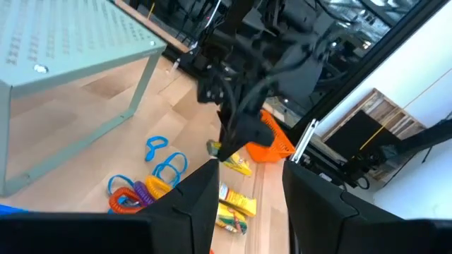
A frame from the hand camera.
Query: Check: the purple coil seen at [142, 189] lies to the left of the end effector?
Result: Yes.
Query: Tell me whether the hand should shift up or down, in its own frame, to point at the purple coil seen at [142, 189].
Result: Down.
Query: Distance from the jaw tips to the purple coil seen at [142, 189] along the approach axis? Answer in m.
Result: Around 0.172 metres.
